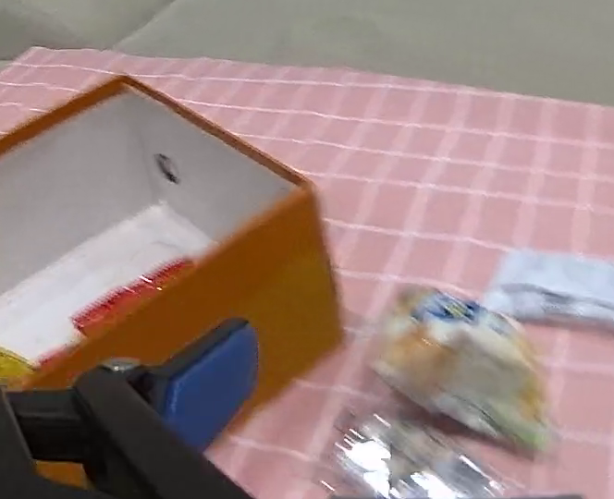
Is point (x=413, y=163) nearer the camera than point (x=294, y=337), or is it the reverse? point (x=294, y=337)
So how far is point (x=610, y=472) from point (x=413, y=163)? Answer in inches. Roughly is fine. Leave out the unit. 11
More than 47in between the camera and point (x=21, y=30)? no
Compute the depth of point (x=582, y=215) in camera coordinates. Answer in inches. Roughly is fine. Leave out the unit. 18
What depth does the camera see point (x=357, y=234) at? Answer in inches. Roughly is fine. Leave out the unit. 19
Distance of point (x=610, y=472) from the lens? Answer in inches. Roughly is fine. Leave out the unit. 12
